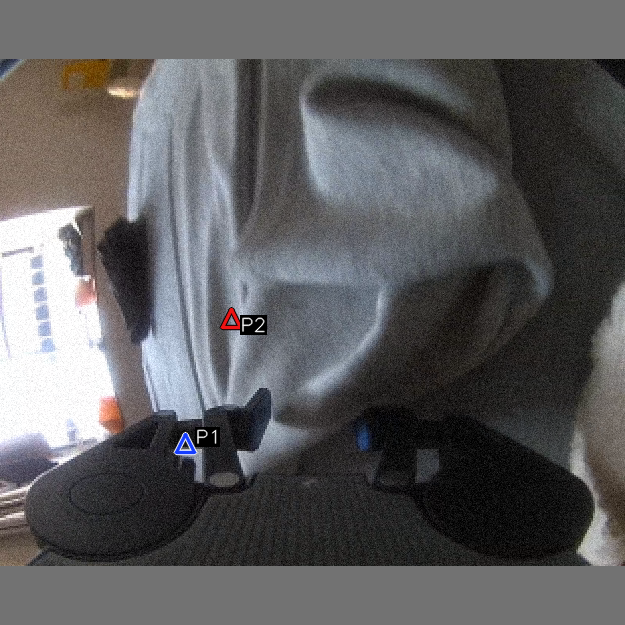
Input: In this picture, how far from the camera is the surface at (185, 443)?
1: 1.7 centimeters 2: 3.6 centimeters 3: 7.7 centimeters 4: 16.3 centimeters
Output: 3
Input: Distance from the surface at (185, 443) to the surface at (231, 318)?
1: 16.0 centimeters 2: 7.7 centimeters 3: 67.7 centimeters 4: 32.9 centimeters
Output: 1
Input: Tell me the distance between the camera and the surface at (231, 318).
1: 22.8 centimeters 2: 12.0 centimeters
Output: 1
